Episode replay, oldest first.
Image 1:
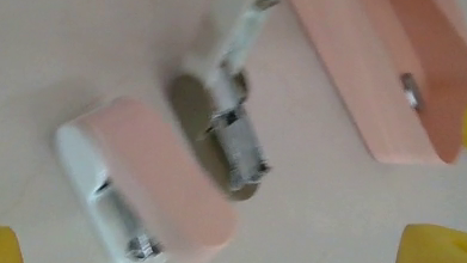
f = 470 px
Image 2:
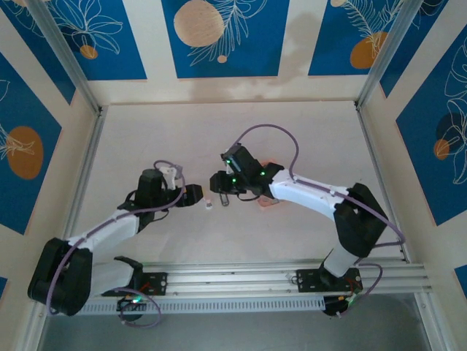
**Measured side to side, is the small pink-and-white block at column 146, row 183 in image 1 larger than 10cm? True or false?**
False

